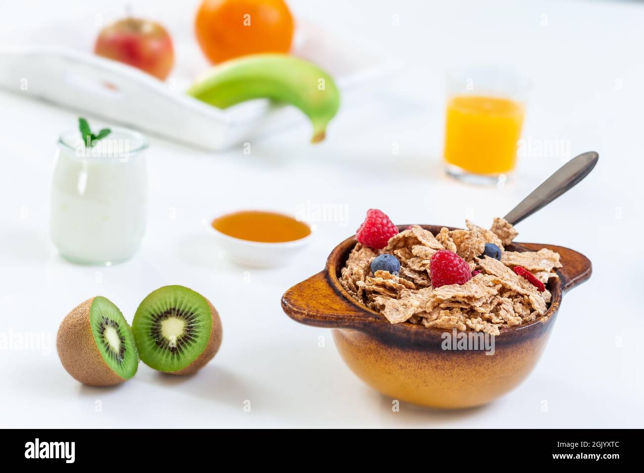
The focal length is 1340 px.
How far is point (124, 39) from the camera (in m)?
1.236
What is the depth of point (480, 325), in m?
0.731
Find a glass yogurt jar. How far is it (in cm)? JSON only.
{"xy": [99, 197], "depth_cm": 91.4}
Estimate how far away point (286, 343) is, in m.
0.851
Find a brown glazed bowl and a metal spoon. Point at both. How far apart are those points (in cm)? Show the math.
Brown glazed bowl: pixel (420, 346), depth ≈ 73.0 cm
Metal spoon: pixel (554, 186), depth ≈ 85.4 cm
Offset across the image ≈ 13.2 cm
Depth offset = 85.4 - 73.0 = 12.4 cm
Total distance = √(offset across the image² + depth offset²) = √(13.2² + 12.4²) = 18.1 cm
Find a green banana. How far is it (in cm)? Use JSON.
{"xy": [272, 86], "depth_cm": 118.1}
